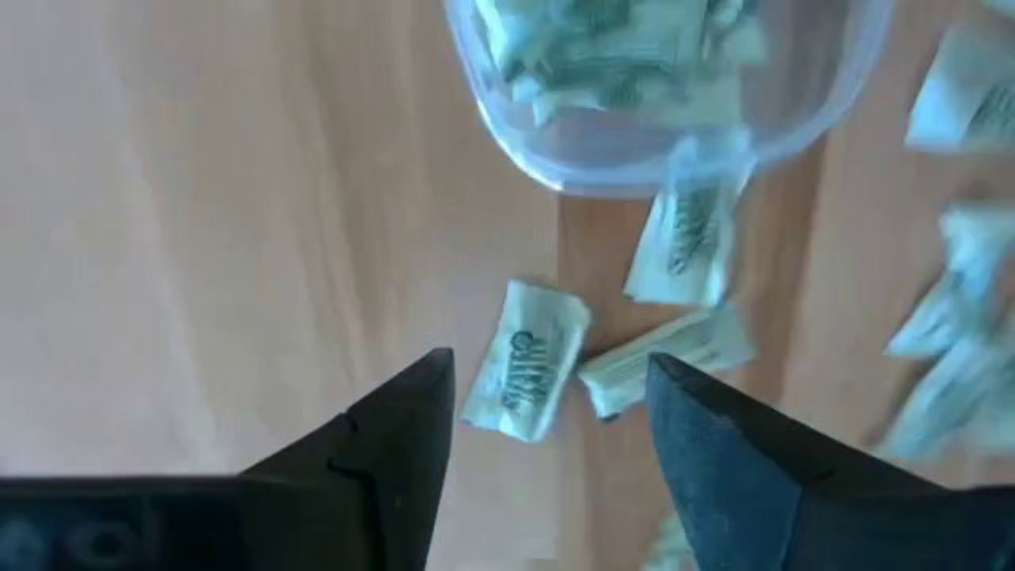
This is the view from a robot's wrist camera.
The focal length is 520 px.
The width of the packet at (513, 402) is 30 millimeters.
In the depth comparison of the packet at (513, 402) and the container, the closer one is the container.
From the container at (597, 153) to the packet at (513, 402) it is 93 millimeters.
